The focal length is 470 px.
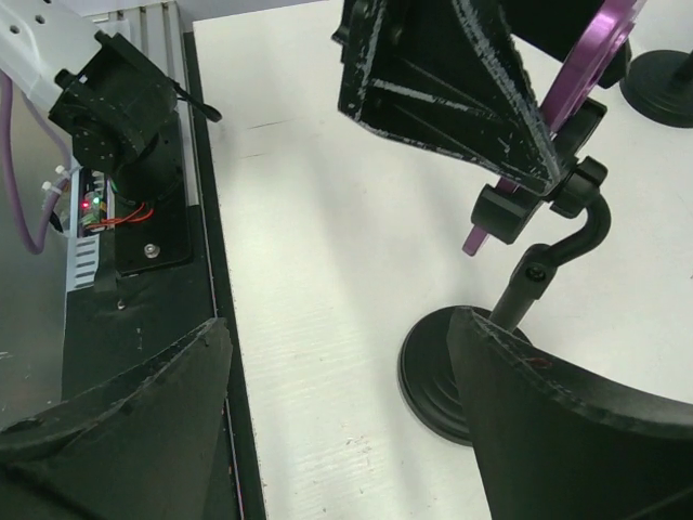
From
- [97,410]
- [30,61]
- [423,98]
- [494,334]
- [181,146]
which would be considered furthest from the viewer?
[181,146]

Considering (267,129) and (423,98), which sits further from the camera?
(267,129)

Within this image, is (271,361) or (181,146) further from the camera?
(181,146)

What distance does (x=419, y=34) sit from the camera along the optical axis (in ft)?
0.495

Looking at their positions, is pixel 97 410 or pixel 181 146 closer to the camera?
pixel 97 410

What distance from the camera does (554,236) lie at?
1.440 feet

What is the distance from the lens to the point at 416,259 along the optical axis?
1.406 ft

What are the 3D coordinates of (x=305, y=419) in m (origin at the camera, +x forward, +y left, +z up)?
(0.361, 0.032, -0.124)

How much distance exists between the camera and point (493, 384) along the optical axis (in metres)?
0.116

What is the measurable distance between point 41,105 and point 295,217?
8.65 inches

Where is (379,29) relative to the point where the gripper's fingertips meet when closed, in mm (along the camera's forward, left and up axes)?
(0, -13, 93)

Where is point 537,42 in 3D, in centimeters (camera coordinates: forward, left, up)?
(20.3, -8.3, 9.4)

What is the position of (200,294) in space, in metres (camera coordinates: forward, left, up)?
(0.413, 0.129, -0.030)

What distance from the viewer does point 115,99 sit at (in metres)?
0.348

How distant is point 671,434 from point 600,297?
391 millimetres

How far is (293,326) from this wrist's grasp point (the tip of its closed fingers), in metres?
0.255

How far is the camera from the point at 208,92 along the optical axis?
534 mm

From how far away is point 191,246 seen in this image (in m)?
0.433

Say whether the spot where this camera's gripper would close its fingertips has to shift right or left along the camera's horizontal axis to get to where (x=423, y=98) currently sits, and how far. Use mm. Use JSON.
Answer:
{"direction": "right", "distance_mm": 29}

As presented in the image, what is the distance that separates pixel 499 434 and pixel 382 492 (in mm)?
257

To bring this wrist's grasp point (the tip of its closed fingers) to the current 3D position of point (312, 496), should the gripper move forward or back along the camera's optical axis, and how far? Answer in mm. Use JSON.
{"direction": "forward", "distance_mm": 186}

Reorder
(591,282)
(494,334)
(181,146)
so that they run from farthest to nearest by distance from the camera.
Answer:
1. (181,146)
2. (591,282)
3. (494,334)

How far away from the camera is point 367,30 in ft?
0.499

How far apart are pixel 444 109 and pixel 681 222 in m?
0.407

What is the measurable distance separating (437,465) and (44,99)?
394mm

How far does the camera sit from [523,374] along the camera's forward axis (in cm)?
10.1

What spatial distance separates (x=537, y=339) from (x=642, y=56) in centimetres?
37.7
